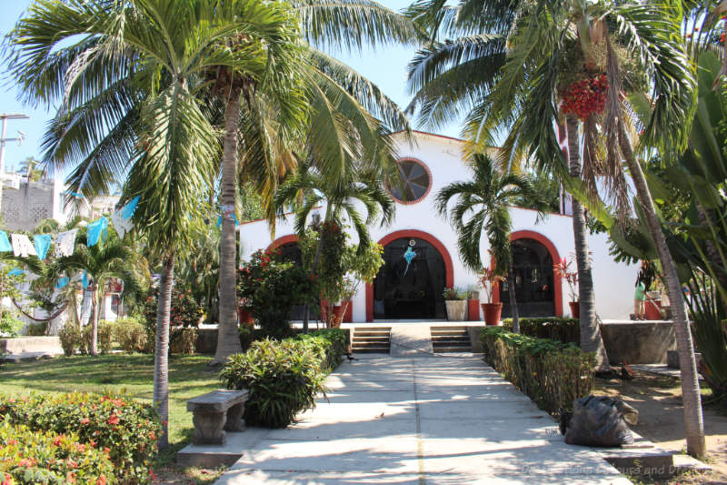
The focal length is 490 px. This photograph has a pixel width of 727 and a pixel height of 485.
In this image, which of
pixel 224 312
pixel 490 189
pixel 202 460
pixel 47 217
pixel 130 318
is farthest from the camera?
pixel 47 217

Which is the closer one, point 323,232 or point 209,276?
point 323,232

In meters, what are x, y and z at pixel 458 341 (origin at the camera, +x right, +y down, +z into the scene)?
(2.86, 2.98, 14.88)

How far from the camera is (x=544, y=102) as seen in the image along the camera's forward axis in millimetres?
5824

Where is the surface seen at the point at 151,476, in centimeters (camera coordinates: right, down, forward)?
(-188, 207, 439)

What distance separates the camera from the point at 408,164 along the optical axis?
19.6 metres

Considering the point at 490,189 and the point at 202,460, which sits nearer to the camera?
the point at 202,460

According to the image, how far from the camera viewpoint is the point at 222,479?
15.1ft

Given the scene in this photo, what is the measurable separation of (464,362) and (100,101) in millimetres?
9966

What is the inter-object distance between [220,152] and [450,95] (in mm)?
5993

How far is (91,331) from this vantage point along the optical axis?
1518 cm

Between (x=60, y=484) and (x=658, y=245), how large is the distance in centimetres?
618

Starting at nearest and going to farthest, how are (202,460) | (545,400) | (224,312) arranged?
(202,460), (545,400), (224,312)

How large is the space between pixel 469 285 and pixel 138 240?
14658mm

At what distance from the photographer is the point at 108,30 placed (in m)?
4.60

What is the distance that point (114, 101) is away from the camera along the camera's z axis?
9.94m

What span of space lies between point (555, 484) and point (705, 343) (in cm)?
571

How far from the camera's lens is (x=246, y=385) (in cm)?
650

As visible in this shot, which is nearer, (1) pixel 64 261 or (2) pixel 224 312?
(2) pixel 224 312

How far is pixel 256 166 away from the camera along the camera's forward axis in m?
11.7

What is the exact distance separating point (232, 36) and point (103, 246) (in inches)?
397

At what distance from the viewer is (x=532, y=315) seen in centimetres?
1886

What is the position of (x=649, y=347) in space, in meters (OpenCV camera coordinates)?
(7.50, 2.74, 12.96)
